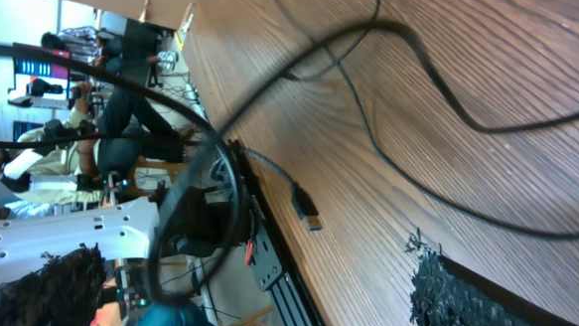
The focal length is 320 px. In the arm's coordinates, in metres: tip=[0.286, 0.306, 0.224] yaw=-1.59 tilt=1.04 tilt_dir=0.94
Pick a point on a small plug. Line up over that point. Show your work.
Small plug: at (301, 200)
Where the gripper would land: (524, 216)
Error right in the picture ≈ -0.241 m
Error up in the picture ≈ -0.002 m
Picture right, in the arm's axes = (cos(yaw), sin(yaw)) = (cos(-1.59), sin(-1.59)) = (-0.019, -1.000)
Picture up, in the arm's axes = (-sin(yaw), cos(yaw)) = (1.000, -0.019)
Move = error right × picture right + error up × picture up = -0.241 × (-0.019, -1.000) + (-0.002) × (1.000, -0.019) = (0.003, 0.241) m
Target = tip + move = (0.286, 0.306) + (0.003, 0.241) = (0.289, 0.547) m
Length of the move = √(0.003² + 0.241²) = 0.241 m
Lined up already (within 0.02 m)? 0.241 ≥ 0.02, so no
